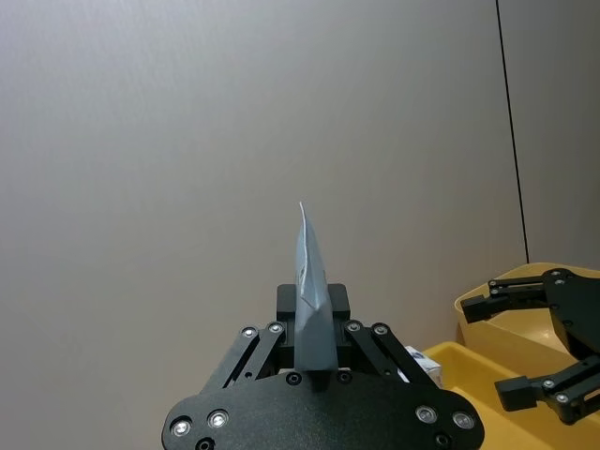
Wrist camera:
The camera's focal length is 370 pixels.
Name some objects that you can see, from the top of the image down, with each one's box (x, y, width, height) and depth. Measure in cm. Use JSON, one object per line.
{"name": "yellow plastic bin", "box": [455, 263, 145, 114], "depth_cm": 42.4}
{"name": "yellow plastic bin", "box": [425, 342, 175, 108], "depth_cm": 49.9}

